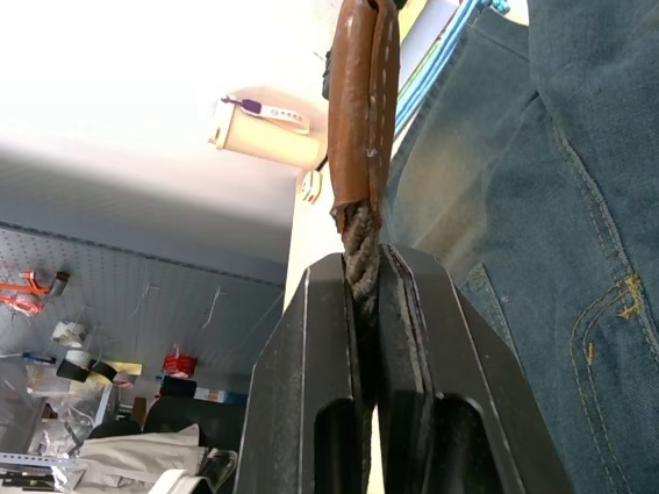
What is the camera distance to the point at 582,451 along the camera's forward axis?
0.200m

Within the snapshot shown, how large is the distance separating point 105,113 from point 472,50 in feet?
2.238

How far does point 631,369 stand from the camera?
18.7 cm

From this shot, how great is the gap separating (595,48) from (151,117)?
0.744m

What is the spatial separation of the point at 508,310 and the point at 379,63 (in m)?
0.235

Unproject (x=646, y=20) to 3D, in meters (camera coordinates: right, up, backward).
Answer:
(0.160, 0.114, -0.216)

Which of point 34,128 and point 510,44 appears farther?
point 34,128

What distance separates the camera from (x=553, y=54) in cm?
27.2

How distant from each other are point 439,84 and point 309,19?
305 mm

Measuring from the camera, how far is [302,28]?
65.1 cm

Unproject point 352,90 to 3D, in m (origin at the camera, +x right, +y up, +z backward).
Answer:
(0.004, 0.025, -0.070)

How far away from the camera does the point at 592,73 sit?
9.41 inches

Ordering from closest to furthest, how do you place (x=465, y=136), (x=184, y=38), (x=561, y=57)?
(x=561, y=57) < (x=465, y=136) < (x=184, y=38)

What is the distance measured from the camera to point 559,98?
0.257m

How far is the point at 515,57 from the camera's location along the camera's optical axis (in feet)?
1.072

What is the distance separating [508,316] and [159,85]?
2.278 ft

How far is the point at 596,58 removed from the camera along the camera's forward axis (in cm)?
23.9

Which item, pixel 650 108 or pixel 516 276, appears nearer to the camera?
pixel 650 108

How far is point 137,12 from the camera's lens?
2.146ft

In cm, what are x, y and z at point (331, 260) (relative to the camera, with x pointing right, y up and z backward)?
(0.0, -0.2, -8.0)

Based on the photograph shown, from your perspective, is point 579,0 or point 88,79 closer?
point 579,0

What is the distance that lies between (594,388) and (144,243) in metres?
0.830

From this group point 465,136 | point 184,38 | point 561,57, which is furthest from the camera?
point 184,38
